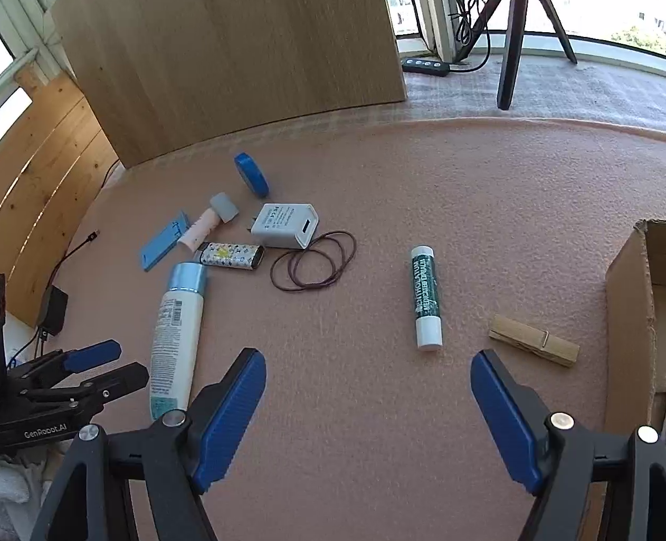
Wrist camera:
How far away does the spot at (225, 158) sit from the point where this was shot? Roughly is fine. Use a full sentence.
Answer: From the viewpoint of this photo, the spot at (225, 158) is 40 cm away.
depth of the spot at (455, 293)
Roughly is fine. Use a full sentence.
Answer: In camera coordinates, the spot at (455, 293) has a depth of 21 cm.
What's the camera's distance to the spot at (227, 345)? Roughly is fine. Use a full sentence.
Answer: Looking through the camera, the spot at (227, 345) is about 25 cm away.
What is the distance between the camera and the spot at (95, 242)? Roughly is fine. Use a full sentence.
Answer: The spot at (95, 242) lies at roughly 44 cm from the camera.
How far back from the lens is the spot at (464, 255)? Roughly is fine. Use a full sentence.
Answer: The z-distance from the camera to the spot at (464, 255) is 22 cm.
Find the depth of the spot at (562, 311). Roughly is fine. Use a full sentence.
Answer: The range from the camera to the spot at (562, 311) is 17 cm.
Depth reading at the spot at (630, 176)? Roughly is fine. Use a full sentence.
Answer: The range from the camera to the spot at (630, 176) is 19 cm.
